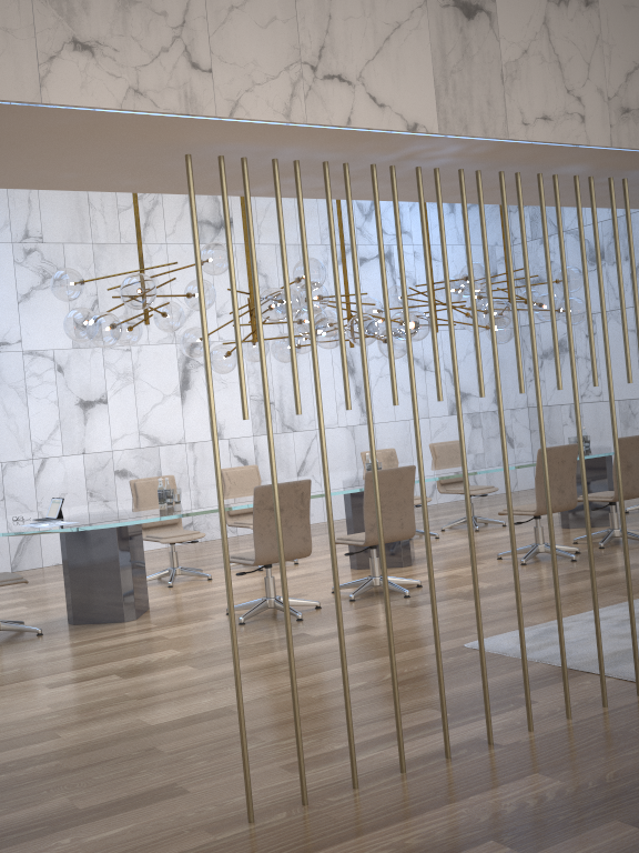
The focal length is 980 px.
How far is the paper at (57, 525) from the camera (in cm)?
719.8
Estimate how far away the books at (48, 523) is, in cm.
729.5
